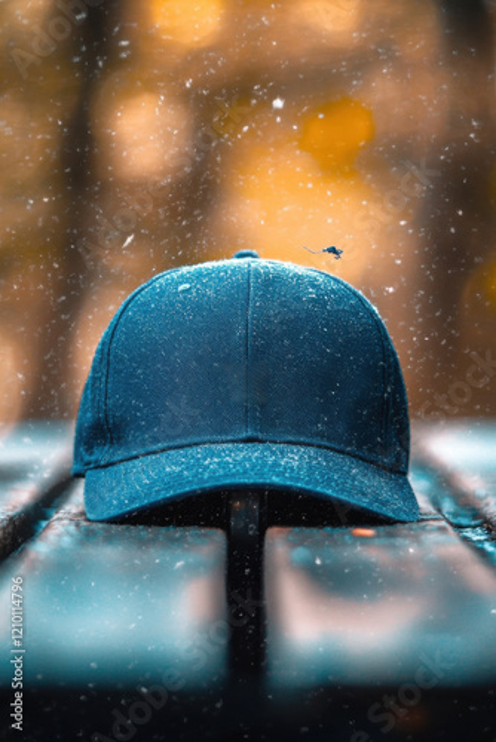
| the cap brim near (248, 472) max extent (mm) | 165 |
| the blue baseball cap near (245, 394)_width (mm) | 180 |
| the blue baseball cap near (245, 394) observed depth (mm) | 613 |
